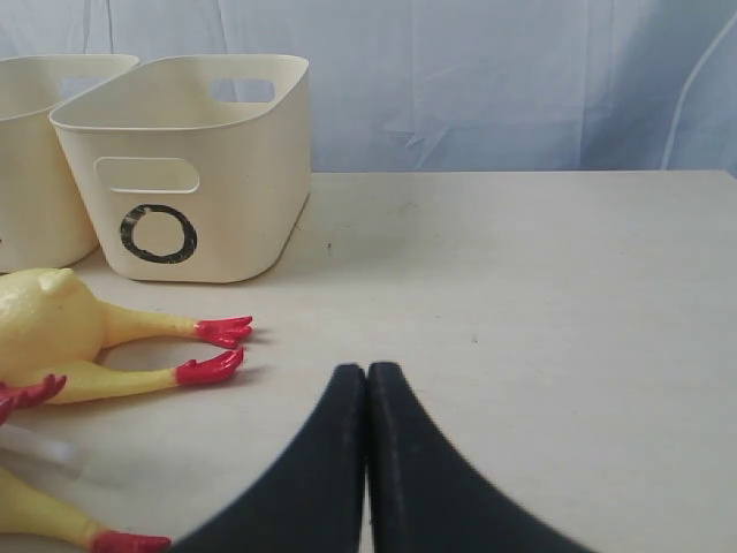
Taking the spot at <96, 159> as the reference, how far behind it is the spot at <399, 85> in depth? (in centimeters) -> 31.7 cm
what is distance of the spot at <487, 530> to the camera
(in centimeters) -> 6.1 cm
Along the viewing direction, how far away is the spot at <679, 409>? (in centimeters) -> 35.7 cm
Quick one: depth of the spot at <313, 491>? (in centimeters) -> 7.2 cm
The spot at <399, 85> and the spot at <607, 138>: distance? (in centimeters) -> 28.3 cm
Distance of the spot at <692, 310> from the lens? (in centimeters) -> 44.2 cm
